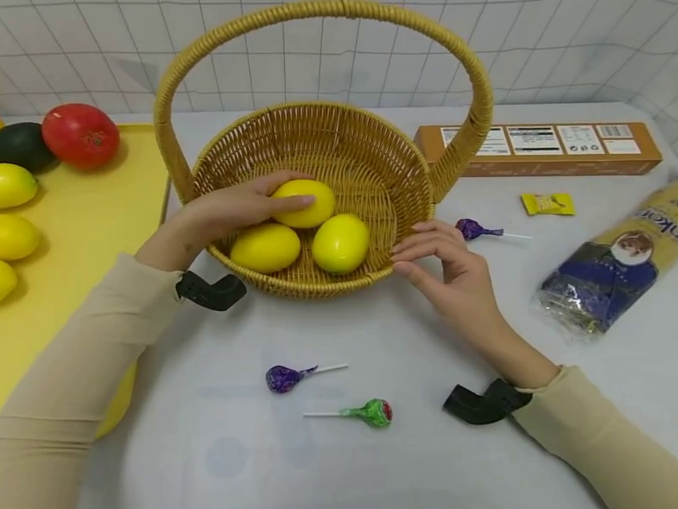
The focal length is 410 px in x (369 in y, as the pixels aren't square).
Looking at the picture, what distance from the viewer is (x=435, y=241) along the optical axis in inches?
14.71

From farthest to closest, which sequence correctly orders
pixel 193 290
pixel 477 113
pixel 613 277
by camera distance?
pixel 613 277, pixel 193 290, pixel 477 113

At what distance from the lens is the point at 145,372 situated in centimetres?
39.5

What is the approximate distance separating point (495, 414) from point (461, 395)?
0.03 meters

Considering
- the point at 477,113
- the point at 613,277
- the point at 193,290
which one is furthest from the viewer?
the point at 613,277

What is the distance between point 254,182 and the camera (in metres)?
0.39

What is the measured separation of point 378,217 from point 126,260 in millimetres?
282

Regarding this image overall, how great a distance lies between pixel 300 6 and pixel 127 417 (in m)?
0.40

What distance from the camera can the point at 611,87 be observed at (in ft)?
2.01

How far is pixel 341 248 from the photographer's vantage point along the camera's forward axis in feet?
1.36

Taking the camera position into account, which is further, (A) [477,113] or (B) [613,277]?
(B) [613,277]

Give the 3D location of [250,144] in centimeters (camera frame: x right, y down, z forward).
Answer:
(-10.6, -14.6, 48.6)

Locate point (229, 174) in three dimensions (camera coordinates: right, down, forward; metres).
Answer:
(-0.131, -0.106, 0.483)

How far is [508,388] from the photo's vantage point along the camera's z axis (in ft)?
1.25

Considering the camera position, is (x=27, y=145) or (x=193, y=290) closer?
(x=193, y=290)

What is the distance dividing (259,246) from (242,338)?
108 millimetres

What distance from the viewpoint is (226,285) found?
0.36 metres

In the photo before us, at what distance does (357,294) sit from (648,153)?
0.40 meters

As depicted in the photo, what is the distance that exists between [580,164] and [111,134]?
57.5cm

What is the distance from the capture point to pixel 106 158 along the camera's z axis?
18.97 inches

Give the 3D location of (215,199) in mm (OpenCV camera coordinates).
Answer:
(-109, -54, 356)

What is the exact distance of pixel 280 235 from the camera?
0.41 m

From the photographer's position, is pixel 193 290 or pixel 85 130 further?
pixel 85 130
